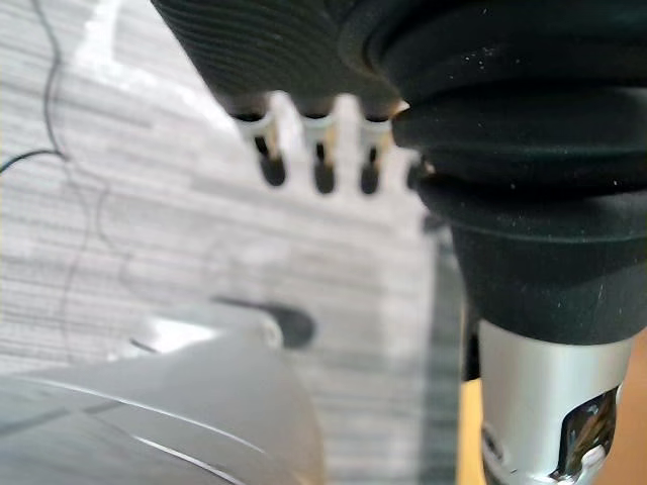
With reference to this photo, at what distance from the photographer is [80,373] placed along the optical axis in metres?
0.138

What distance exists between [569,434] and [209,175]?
1.769 ft

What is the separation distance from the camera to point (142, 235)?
0.460 m

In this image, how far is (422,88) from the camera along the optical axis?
0.209 feet

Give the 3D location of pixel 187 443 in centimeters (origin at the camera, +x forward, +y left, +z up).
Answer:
(10.8, 5.2, -6.8)

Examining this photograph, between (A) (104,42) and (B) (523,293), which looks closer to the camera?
(B) (523,293)

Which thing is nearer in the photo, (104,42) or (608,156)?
(608,156)

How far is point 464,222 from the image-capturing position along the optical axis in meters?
0.062

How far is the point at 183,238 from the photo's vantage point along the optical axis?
47.9 centimetres

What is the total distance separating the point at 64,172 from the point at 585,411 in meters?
0.600

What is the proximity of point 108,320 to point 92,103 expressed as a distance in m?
0.334

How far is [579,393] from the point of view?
0.218ft

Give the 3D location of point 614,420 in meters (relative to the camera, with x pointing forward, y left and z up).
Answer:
(0.069, -0.064, -0.039)

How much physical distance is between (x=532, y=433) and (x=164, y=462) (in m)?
0.105

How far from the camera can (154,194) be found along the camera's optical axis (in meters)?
0.476

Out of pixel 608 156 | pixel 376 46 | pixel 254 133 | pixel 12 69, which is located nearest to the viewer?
pixel 608 156

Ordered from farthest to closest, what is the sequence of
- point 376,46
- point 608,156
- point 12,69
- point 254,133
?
point 12,69
point 254,133
point 376,46
point 608,156

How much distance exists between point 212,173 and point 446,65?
51.6cm

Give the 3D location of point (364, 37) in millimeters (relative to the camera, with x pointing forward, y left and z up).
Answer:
(67, -7, 47)

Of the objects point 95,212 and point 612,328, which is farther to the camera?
point 95,212

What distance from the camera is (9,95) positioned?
17.02 inches

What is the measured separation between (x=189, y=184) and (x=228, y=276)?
0.163m

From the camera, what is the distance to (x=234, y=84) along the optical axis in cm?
9.4
